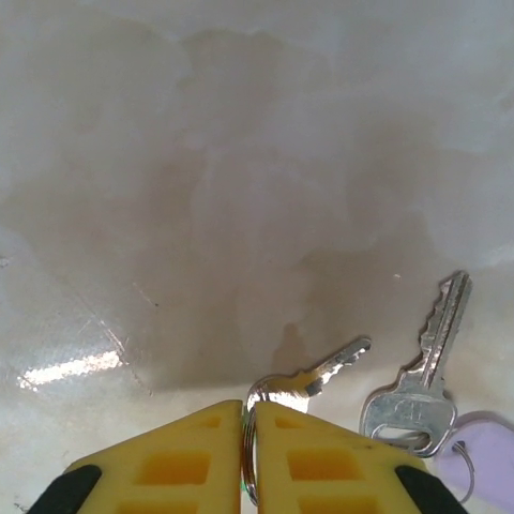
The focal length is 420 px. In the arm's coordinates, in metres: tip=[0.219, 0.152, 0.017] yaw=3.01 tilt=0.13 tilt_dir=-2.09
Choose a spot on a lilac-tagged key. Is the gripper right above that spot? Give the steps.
Lilac-tagged key: at (426, 369)
Going straight down, the gripper lands at: (247, 389)
Error right in the image ≈ 0.045 m
Error up in the image ≈ 0.004 m
Image right, in the arm's axes = (cos(yaw), sin(yaw)) = (cos(3.01), sin(3.01)) = (-0.991, 0.131)
Image up, in the arm's axes = (-sin(yaw), cos(yaw)) = (-0.131, -0.991)
Move = error right * image right + error up * image up = 0.045 * (-0.991, 0.131) + 0.004 * (-0.131, -0.991) = (-0.045, 0.002) m
Target = tip + move = (0.219, 0.152) + (-0.045, 0.002) = (0.174, 0.154) m
Distance to move = sqrt((-0.045)^2 + 0.002^2) = 0.045 m
Lined up (within 0.02 m)? 0.045 >= 0.02, so no
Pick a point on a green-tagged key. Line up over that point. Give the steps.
Green-tagged key: at (335, 365)
Going straight down, the gripper lands at: (247, 389)
Error right in the image ≈ 0.022 m
Error up in the image ≈ 0.006 m
Image right, in the arm's axes = (cos(yaw), sin(yaw)) = (cos(3.01), sin(3.01)) = (-0.991, 0.131)
Image up, in the arm's axes = (-sin(yaw), cos(yaw)) = (-0.131, -0.991)
Move = error right * image right + error up * image up = 0.022 * (-0.991, 0.131) + 0.006 * (-0.131, -0.991) = (-0.023, -0.003) m
Target = tip + move = (0.219, 0.152) + (-0.023, -0.003) = (0.196, 0.149) m
Distance to move = sqrt((-0.023)^2 + (-0.003)^2) = 0.023 m
Lined up before moving (within 0.02 m)? 0.023 >= 0.02, so no
